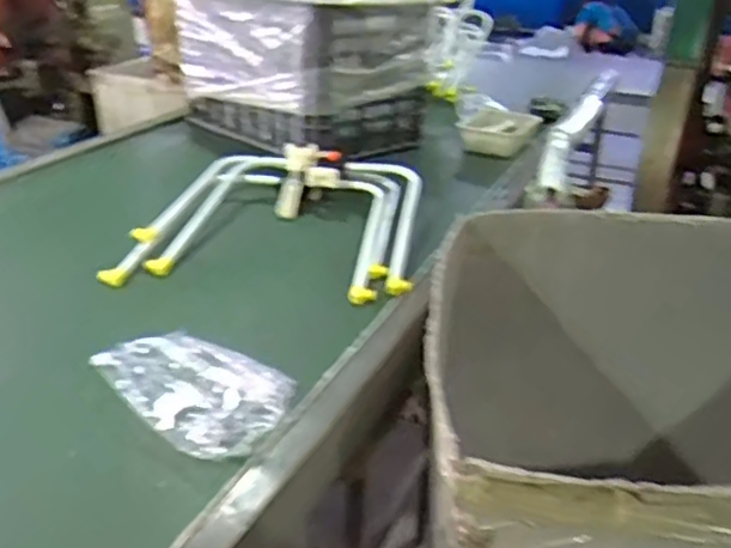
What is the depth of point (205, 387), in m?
0.991
